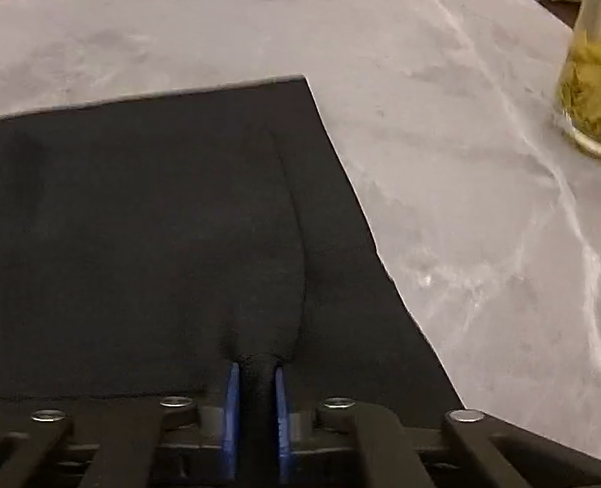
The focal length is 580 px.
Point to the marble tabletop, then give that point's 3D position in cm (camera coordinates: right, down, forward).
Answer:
(537, 262), at (8.6, 0.7, 19.9)

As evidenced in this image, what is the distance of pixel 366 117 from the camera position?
0.251m

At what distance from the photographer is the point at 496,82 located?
0.288 m

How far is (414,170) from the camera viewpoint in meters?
0.229

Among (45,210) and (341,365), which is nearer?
(341,365)

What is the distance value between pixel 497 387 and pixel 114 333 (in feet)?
0.357

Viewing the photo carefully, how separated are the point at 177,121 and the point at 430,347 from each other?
5.56 inches

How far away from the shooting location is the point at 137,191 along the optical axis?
20.2cm

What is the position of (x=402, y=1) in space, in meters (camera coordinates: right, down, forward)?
(0.068, -0.157, 0.353)

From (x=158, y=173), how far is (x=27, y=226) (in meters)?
0.052

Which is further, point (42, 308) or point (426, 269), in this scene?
point (426, 269)

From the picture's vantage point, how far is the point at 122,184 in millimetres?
204

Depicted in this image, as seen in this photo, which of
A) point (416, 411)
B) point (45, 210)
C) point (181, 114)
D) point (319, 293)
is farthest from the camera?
point (181, 114)

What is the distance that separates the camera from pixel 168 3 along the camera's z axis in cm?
32.5

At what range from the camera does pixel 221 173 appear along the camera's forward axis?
213 millimetres

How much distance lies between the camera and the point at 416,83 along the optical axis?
277mm

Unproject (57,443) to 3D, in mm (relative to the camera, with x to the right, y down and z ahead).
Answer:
(-32, 27, 71)

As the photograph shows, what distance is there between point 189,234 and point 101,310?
0.050 m
